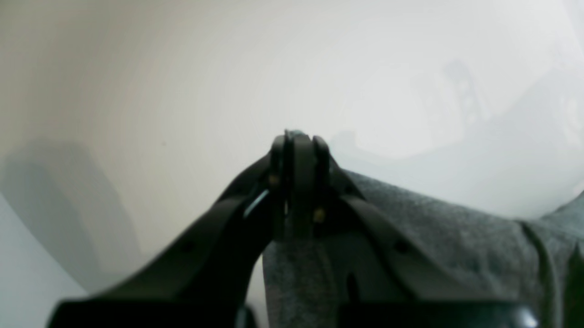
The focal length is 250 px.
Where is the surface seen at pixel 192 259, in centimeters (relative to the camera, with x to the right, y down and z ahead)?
(-2.4, 2.2, 5.8)

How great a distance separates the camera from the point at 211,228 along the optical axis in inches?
2.66

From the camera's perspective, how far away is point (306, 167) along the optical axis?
9.7 cm

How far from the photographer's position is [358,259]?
0.235ft

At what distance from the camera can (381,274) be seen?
0.192 feet

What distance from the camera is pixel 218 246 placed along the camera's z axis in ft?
0.206

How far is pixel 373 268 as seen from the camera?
0.062 meters

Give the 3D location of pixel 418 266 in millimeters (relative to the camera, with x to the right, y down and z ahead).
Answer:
(28, 23, 57)

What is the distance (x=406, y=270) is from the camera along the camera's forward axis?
0.181 feet

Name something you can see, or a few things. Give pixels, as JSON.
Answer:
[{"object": "t-shirt", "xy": [434, 228]}]

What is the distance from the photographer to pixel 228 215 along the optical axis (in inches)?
2.84
